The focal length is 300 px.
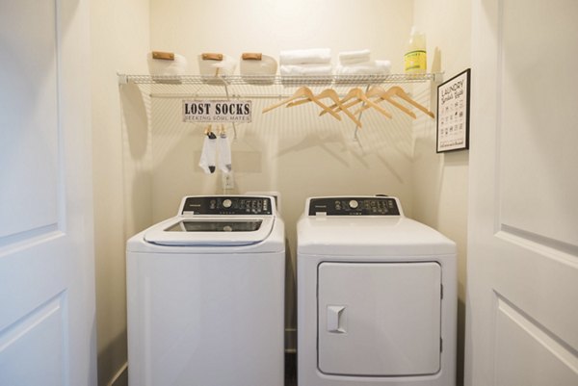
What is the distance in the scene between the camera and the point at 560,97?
68cm

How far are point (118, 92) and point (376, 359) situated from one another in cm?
191

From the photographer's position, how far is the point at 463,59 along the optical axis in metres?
1.45

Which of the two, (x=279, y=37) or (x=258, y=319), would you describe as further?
(x=279, y=37)

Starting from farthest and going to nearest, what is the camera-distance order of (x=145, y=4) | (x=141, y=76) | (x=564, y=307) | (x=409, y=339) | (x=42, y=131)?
(x=145, y=4) > (x=141, y=76) > (x=409, y=339) > (x=42, y=131) > (x=564, y=307)

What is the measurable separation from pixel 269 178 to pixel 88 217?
122 cm

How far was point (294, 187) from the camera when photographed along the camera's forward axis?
84.7 inches

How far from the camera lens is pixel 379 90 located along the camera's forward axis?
1.72 metres

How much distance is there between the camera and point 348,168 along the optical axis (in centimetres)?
214

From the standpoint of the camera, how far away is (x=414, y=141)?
209 cm

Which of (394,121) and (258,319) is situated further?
(394,121)

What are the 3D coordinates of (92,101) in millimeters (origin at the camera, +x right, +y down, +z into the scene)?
(-968, -452, 1460)

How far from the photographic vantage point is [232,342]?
1.23m

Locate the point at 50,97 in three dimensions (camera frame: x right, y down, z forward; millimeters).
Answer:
(-723, -289, 896)

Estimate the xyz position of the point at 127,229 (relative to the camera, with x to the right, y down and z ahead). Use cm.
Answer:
(-99, 22, 182)

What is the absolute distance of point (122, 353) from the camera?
1.78 m

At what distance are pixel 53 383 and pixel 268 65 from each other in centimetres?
169

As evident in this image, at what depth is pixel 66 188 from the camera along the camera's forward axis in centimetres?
97

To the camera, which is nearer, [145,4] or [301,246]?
[301,246]

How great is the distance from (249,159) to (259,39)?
85 cm

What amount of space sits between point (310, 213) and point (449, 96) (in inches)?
38.5

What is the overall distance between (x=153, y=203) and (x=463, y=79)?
6.78ft

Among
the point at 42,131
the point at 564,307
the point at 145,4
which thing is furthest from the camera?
the point at 145,4
